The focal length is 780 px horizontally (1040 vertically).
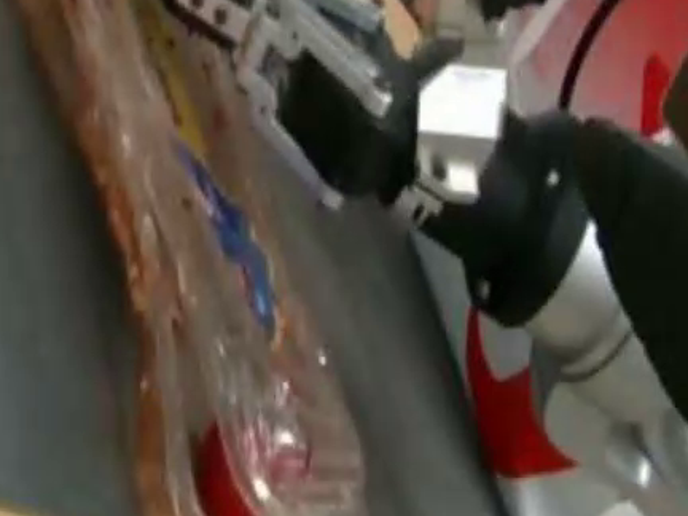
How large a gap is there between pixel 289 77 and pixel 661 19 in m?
0.280

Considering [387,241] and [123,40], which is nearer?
[123,40]

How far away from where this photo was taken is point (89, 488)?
21.2 cm

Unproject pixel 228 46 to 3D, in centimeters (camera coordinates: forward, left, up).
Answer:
(28.4, 4.3, 6.0)

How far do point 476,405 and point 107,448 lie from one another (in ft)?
1.127

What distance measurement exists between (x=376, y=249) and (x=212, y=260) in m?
0.280

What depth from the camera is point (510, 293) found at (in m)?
0.307

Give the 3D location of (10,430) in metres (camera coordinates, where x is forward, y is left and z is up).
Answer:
(0.196, 0.087, -0.034)

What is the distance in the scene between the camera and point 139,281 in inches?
8.78

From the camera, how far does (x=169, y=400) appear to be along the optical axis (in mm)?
213

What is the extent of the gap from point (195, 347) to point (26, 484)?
5.3cm

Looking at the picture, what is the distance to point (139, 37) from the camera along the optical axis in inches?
10.32

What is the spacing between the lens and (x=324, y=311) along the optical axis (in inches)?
15.45

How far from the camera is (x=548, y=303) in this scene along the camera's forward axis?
302 millimetres

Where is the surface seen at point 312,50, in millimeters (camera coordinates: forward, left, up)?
(265, 11, 54)

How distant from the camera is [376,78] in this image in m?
0.266

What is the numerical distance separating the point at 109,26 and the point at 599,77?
0.337 metres

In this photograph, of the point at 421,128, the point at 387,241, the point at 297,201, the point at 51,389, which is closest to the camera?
the point at 51,389

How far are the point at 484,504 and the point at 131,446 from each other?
0.978ft

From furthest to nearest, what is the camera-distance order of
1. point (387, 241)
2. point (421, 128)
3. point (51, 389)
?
1. point (387, 241)
2. point (421, 128)
3. point (51, 389)

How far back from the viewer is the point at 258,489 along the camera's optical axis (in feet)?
0.716

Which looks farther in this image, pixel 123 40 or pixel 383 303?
pixel 383 303

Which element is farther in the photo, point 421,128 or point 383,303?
point 383,303
